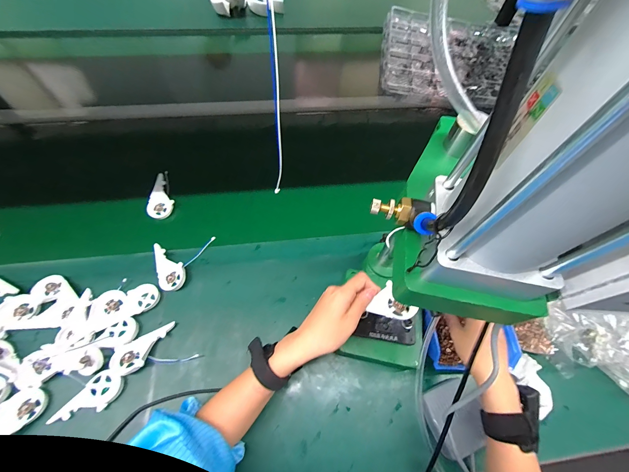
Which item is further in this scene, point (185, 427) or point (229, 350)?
point (229, 350)

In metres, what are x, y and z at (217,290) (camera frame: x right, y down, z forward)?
(-0.174, 0.097, 0.479)

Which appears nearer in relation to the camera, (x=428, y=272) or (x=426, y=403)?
(x=428, y=272)

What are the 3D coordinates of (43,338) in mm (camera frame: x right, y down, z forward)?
(-440, 167, 433)

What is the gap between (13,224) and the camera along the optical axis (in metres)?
0.565

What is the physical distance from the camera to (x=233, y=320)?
17.98 inches

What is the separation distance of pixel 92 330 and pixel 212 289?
184 millimetres

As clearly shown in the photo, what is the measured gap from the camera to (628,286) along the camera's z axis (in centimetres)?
14.0

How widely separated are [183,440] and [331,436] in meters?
0.208

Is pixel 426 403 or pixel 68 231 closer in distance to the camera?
pixel 426 403

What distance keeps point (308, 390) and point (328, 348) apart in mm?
150

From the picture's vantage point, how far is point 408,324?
0.406 meters

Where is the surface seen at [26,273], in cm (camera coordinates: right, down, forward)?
(-51.4, 6.8, 47.7)

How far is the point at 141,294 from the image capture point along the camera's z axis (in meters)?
0.464

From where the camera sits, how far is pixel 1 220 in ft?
1.800

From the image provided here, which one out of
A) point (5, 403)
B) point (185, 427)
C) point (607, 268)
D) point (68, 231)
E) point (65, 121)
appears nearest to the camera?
point (607, 268)

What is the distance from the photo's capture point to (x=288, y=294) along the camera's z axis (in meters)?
0.477

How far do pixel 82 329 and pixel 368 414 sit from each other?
46.1 centimetres

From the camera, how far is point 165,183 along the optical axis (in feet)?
1.889

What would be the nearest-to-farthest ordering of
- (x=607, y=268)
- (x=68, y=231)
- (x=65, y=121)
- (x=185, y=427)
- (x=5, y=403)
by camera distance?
(x=607, y=268)
(x=185, y=427)
(x=5, y=403)
(x=68, y=231)
(x=65, y=121)

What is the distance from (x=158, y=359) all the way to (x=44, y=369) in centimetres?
16.4

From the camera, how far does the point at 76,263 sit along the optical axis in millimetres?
494

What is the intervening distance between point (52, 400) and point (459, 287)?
559 millimetres
